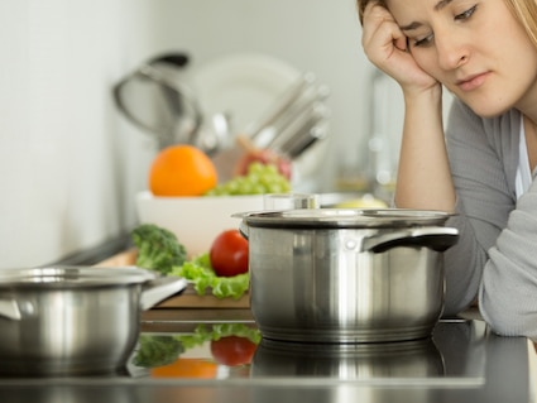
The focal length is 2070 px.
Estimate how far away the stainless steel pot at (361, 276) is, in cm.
203.7
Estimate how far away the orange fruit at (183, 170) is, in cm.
311.9
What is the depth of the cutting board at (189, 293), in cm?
248.7
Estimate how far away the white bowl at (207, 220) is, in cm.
303.7
